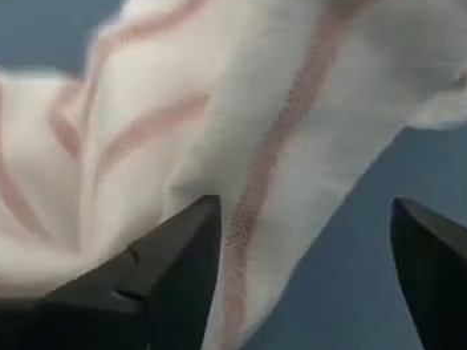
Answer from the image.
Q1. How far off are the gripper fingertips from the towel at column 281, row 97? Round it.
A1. 1 in away.

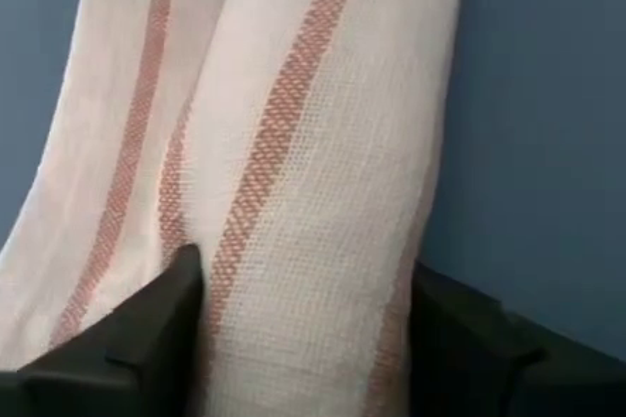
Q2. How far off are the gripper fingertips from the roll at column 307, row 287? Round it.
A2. 1 in away.

